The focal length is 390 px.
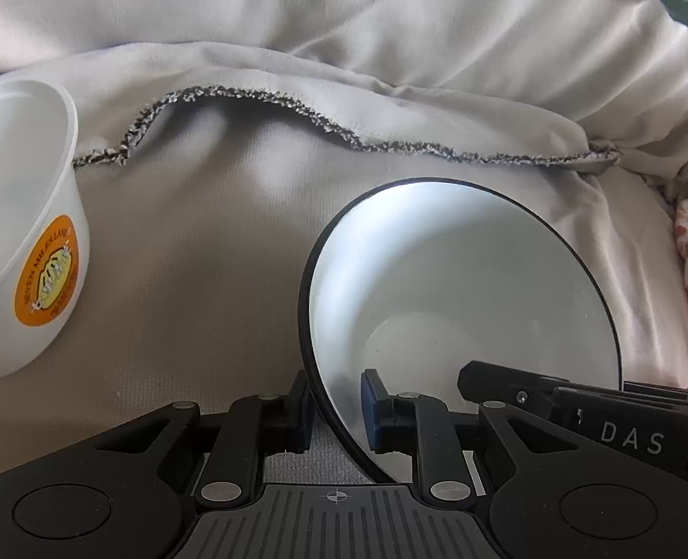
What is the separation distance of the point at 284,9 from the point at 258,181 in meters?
0.15

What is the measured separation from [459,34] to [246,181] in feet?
0.77

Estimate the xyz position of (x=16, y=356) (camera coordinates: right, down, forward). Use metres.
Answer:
(-0.140, 0.033, 0.120)

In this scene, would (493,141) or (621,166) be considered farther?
(621,166)

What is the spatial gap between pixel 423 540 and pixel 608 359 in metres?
0.15

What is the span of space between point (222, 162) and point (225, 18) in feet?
0.42

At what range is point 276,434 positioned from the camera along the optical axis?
0.300ft

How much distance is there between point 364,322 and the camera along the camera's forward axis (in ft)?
0.58

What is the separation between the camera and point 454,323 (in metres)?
0.19

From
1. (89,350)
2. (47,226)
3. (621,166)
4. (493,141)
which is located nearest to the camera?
(47,226)

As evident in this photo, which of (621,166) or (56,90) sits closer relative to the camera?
(56,90)

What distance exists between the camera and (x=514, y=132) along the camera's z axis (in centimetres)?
33.0

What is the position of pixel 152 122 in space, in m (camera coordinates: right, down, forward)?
(-0.122, -0.101, 0.214)

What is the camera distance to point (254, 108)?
23.7 centimetres

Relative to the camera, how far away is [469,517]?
2.06 inches

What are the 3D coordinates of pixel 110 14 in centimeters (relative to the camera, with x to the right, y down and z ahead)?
(-17.2, -19.9, 19.9)

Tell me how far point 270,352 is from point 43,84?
0.17 metres

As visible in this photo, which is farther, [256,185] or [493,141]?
[493,141]

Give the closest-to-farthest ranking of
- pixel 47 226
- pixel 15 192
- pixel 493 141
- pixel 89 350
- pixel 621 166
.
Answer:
pixel 47 226
pixel 89 350
pixel 15 192
pixel 493 141
pixel 621 166

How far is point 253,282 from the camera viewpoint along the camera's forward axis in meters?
0.19

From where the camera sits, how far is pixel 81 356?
0.477ft

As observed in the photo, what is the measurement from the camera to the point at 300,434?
3.70 inches

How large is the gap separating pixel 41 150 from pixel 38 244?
2.76 inches
